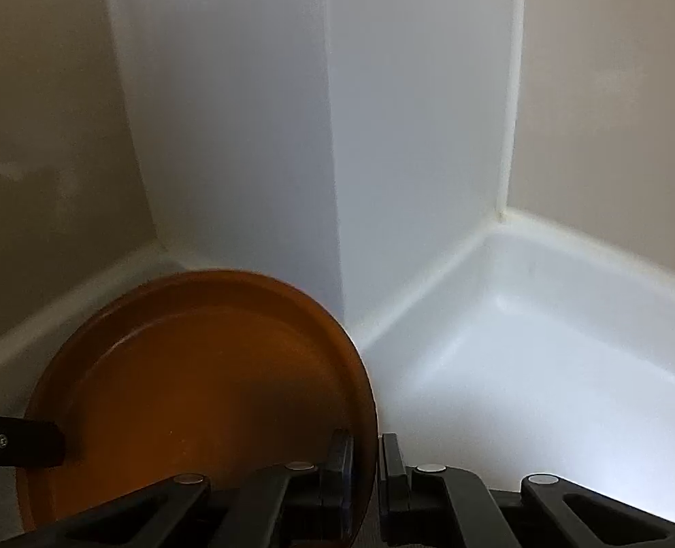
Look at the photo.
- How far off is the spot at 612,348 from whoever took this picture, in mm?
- 277 mm
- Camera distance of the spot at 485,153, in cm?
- 28.7 cm
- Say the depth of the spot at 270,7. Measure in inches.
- 6.5 in
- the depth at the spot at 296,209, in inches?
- 8.5 in
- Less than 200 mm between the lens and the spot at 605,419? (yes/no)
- no
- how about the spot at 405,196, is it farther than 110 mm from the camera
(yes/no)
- yes
